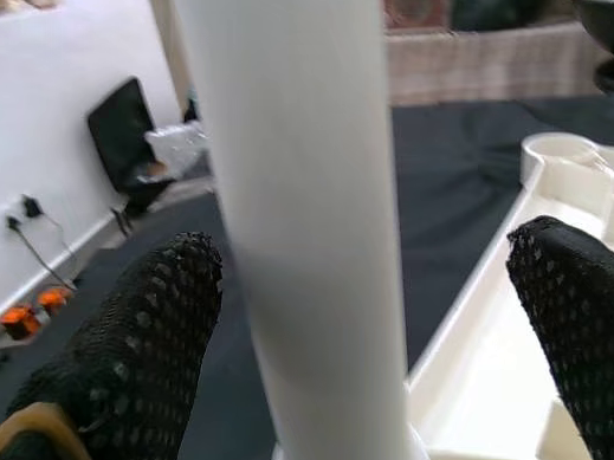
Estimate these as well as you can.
Input: Quick one: depth of the surface at <192, 248> (centimeters)? Answer in JSON.
Output: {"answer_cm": 9.0}
Input: Now find how far the surface at <575, 357> is from the surface at <195, 345>. Answer in centimeters. Answer in JSON.
Output: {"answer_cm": 6.3}
Input: Which is closest to the camera between the surface at <575, 357> and the surface at <431, 7>? Answer in JSON.
Output: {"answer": "surface at <575, 357>"}
Input: Estimate the distance from the camera to the leg at <302, 207>. Answer in centimeters. Answer in JSON.
Output: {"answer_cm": 8.6}
Input: Say the depth of the surface at <195, 345>. Answer in centimeters. Answer in JSON.
Output: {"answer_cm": 8.4}
Input: Let me check the distance from the surface at <385, 173> to the leg at <302, 207>. Answer in centimeters. Answer in JSON.
Output: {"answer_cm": 1.8}
Input: please estimate depth for the surface at <385, 173>
Answer in centimeters. Answer in JSON.
Output: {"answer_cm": 9.2}
